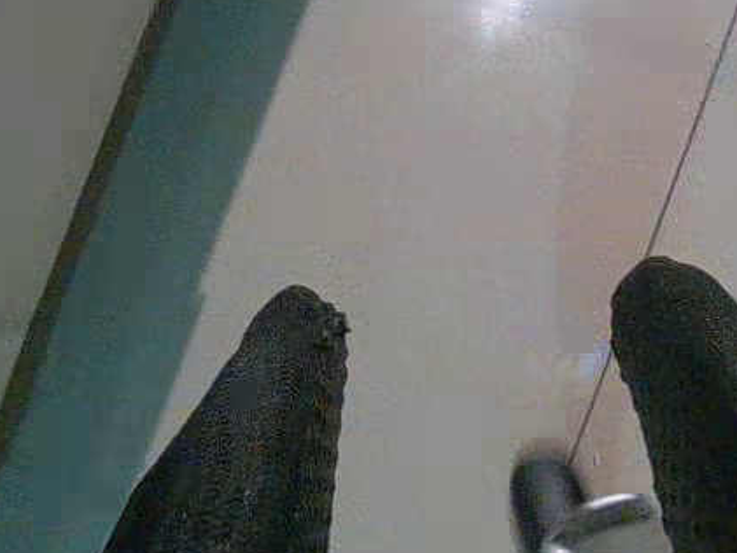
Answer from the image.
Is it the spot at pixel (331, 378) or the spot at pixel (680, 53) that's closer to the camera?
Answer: The spot at pixel (331, 378), I think.
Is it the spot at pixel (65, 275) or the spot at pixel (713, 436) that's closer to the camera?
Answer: The spot at pixel (713, 436), I think.
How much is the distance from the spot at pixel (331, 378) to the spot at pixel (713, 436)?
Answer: My estimate is 0.045 metres.
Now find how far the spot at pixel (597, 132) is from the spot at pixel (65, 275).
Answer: Roughly 0.515 metres in a straight line.
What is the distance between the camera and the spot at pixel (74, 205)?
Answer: About 0.619 metres from the camera.
